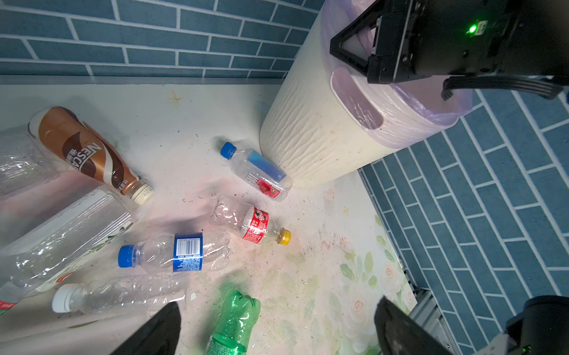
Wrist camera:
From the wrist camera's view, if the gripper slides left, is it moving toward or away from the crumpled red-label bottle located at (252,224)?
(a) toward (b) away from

a

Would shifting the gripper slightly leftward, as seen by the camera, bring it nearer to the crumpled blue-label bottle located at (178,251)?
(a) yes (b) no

a

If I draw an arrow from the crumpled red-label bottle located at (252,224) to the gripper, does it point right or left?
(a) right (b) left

a

